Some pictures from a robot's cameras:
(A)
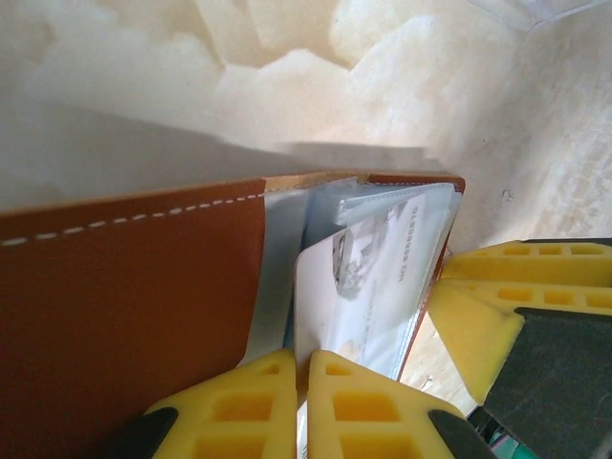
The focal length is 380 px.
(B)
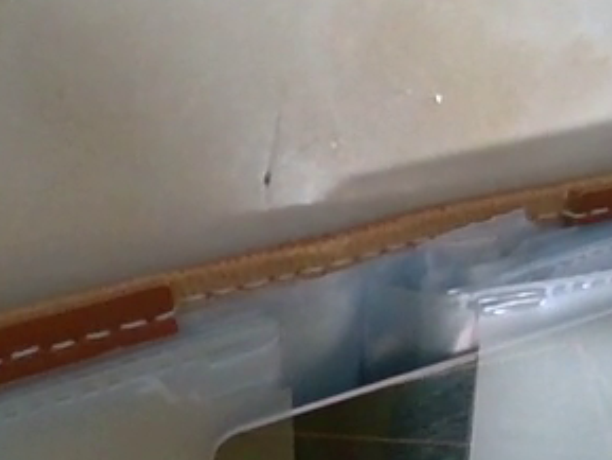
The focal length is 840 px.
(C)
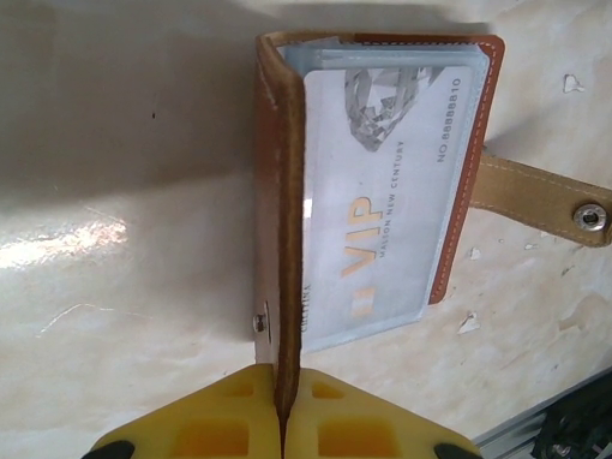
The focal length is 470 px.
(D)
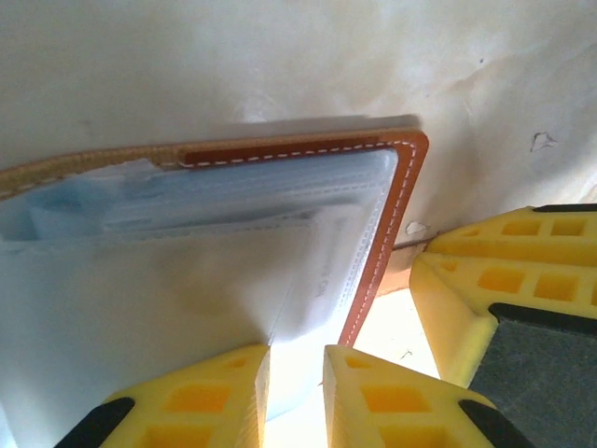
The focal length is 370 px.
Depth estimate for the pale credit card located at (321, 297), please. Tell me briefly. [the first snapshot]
Depth: 8.4 centimeters.
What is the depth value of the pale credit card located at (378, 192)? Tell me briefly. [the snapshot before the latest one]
Depth: 14.0 centimeters.
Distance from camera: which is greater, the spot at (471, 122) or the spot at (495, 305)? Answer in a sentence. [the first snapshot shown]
That's the spot at (471, 122).
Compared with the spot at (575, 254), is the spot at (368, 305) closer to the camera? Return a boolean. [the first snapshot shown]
True
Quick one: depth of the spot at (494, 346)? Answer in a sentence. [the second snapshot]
I'd estimate 8.0 centimeters.
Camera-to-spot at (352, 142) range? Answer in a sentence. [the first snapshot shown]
The depth is 9.9 centimeters.
